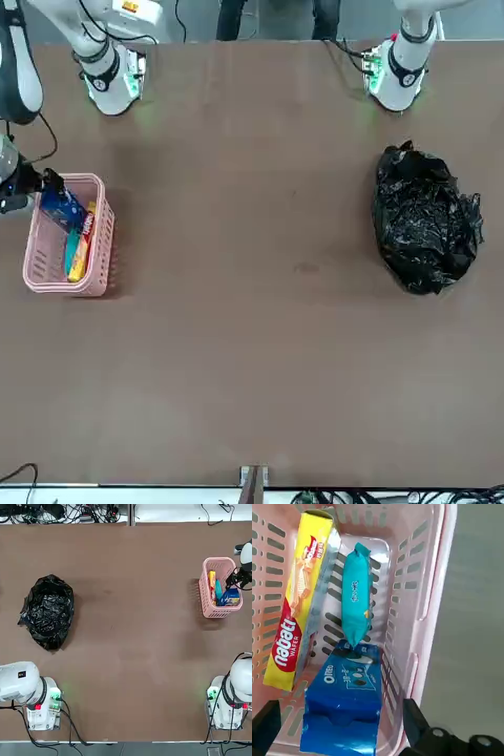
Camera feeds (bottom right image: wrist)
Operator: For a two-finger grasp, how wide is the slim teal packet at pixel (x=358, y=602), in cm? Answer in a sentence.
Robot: The estimated width of the slim teal packet at pixel (x=358, y=602) is 3.6 cm.
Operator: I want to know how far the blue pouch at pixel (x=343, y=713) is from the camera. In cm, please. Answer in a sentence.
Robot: The distance between the camera and the blue pouch at pixel (x=343, y=713) comes out to 15.6 cm.
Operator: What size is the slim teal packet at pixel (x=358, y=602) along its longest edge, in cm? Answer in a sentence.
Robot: From one end to the other, the slim teal packet at pixel (x=358, y=602) is roughly 13.1 cm.
